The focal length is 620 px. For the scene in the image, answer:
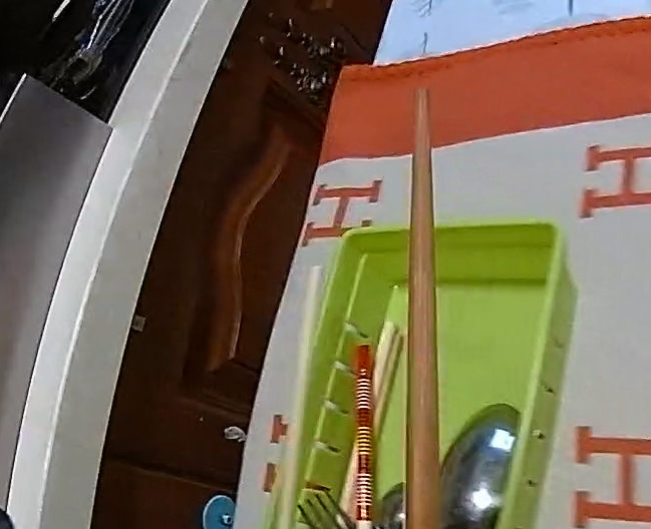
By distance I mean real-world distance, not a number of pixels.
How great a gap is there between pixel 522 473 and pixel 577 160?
0.566 ft

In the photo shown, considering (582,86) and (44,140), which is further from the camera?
(44,140)

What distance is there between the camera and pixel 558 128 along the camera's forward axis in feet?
1.049

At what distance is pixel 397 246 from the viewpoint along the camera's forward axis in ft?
1.013

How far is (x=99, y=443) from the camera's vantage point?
1.160 feet

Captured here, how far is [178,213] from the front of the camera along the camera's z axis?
0.459 m

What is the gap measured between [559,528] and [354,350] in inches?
5.34

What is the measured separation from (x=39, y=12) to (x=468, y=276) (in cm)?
59.8

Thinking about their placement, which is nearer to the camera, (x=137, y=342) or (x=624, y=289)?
(x=624, y=289)

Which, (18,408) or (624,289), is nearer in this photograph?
(624,289)

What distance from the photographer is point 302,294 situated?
373mm

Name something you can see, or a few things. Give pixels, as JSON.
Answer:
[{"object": "brown wooden chopstick", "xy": [419, 306]}]

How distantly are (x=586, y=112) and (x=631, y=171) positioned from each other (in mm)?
51

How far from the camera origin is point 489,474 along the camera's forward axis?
0.241 meters

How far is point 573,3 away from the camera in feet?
1.212

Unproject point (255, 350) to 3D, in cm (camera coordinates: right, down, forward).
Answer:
(-5.9, 7.0, 50.7)

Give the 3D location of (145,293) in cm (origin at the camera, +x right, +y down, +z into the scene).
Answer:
(-12.7, 1.6, 42.1)

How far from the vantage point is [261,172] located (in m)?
0.544
